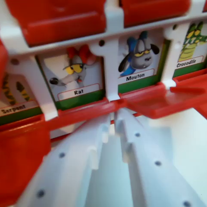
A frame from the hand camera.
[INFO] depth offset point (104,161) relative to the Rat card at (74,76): 3.0cm.
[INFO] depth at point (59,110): 7.3cm.
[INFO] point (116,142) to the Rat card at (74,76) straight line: 5.4cm.
